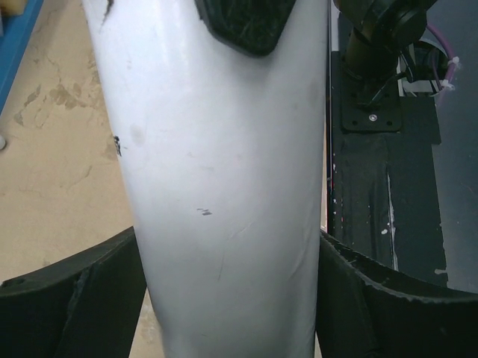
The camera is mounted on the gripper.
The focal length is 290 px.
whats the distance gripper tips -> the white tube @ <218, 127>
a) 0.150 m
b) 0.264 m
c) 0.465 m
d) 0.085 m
d

